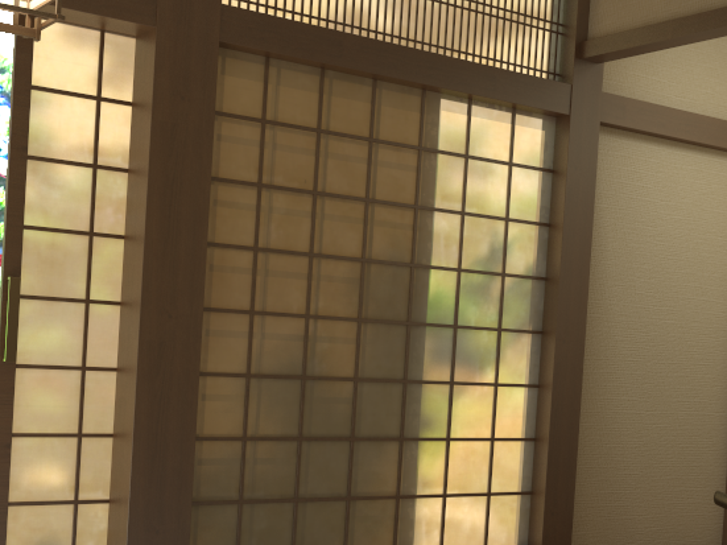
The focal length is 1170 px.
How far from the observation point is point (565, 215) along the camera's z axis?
17.7ft

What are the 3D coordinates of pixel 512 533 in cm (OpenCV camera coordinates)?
(69, 121, 535)

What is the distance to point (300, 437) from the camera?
4.71m

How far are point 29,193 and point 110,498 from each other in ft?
3.82

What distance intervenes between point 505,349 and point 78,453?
202cm

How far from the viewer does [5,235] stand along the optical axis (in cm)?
417

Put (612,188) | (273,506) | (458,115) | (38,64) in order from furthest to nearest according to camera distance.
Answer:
(612,188), (458,115), (273,506), (38,64)

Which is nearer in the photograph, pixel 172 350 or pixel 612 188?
pixel 172 350

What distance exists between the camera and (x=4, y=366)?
415 cm

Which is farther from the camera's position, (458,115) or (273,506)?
(458,115)

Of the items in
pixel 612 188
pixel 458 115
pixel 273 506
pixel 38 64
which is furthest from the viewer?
pixel 612 188

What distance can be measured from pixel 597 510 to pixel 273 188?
232 centimetres

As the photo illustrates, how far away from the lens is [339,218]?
483 cm

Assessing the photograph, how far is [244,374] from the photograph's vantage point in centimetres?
457

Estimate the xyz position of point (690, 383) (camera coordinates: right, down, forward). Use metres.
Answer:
(1.68, 0.57, 6.00)

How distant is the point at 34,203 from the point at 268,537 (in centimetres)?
159

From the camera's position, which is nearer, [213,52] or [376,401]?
[213,52]

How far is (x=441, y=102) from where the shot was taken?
5132 millimetres

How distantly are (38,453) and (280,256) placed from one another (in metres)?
1.21

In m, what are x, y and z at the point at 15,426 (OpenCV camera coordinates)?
(-1.26, 0.56, 4.18)

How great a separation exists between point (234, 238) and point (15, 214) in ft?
2.73

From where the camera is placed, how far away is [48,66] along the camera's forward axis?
168 inches

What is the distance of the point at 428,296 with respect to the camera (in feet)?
16.7
